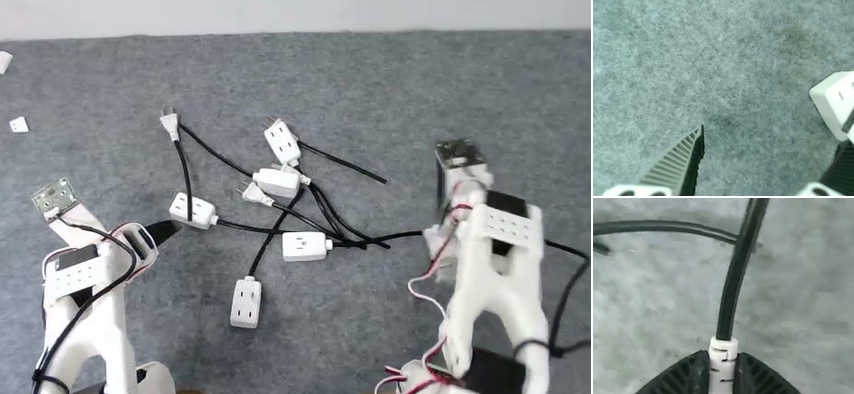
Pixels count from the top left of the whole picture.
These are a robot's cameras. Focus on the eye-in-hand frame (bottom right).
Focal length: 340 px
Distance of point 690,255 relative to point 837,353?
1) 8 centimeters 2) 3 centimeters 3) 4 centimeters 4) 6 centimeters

1)

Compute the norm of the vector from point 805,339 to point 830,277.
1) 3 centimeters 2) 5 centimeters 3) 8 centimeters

1)

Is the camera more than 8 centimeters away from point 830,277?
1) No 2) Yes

2)

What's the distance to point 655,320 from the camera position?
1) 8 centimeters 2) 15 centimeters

2)

